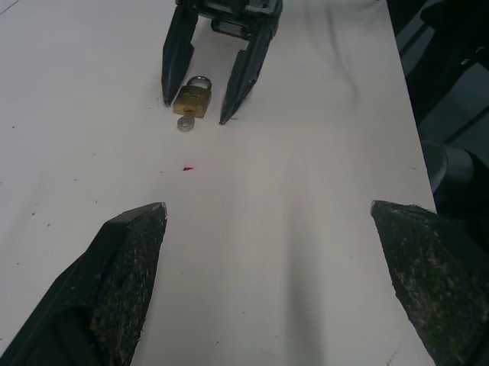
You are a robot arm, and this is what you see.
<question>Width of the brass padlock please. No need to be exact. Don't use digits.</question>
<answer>one inch</answer>
